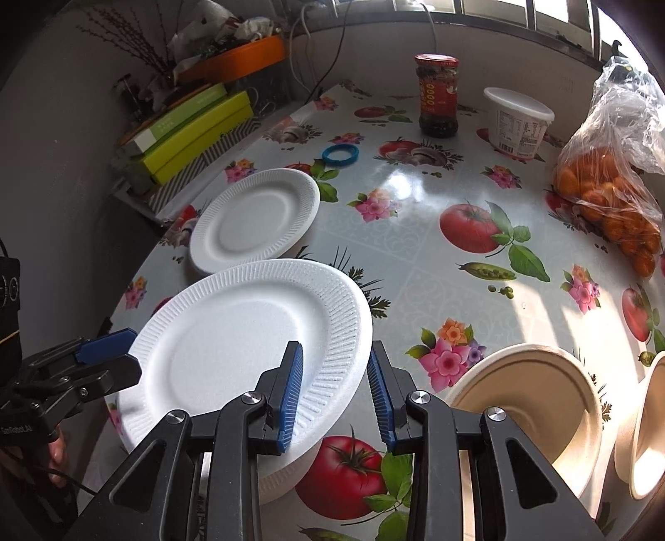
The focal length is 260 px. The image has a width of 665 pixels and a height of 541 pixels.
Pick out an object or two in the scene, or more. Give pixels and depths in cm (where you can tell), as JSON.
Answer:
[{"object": "blue ring", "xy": [341, 155]}, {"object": "white foam plate", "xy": [233, 350], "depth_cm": 14.4}, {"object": "sauce jar", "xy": [437, 96], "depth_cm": 27.2}, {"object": "white tub", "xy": [520, 121], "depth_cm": 22.4}]

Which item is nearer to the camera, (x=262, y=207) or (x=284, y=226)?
(x=284, y=226)

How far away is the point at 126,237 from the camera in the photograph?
0.838 m

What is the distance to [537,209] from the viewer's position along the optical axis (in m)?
0.222

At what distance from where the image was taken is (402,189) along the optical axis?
0.275 meters

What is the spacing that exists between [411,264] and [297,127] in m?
0.366

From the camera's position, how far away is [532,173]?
256 millimetres

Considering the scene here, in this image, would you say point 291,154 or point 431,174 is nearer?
point 431,174

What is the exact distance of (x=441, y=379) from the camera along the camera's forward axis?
0.164m

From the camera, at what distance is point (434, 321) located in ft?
0.619

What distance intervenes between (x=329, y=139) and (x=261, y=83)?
0.312m

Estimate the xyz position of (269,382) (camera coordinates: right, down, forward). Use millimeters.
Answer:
(-23, 37, 88)

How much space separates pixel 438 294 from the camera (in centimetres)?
20.0

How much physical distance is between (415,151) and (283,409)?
0.359 m

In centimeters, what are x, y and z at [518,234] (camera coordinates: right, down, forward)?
(19.3, -5.0, 21.0)

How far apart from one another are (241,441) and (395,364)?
0.462ft

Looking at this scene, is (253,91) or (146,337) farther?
(253,91)

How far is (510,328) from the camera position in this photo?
6.62 inches
